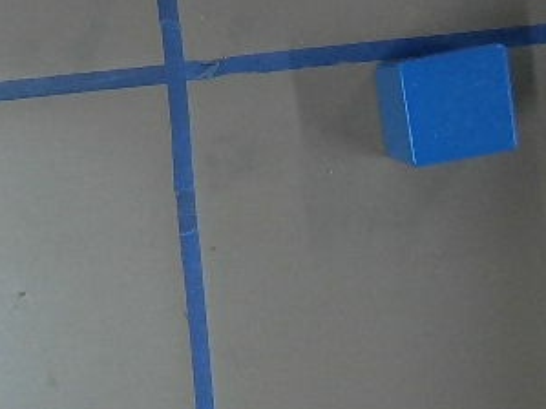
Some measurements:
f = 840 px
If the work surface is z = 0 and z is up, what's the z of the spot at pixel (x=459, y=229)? 0 millimeters
